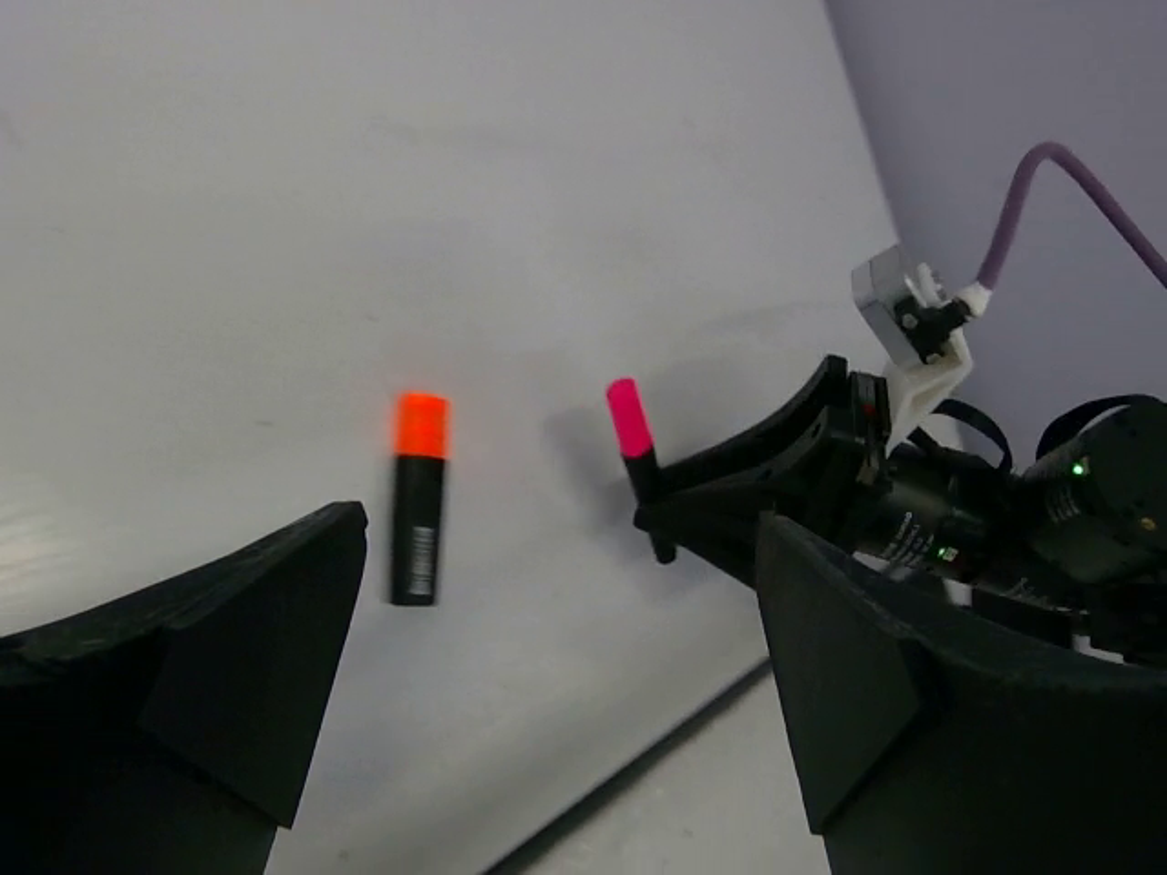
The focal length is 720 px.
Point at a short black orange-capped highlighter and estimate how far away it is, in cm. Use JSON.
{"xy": [423, 414], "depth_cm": 36.6}
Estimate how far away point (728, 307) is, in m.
0.542
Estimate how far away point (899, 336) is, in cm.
29.6
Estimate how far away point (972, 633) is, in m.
0.083
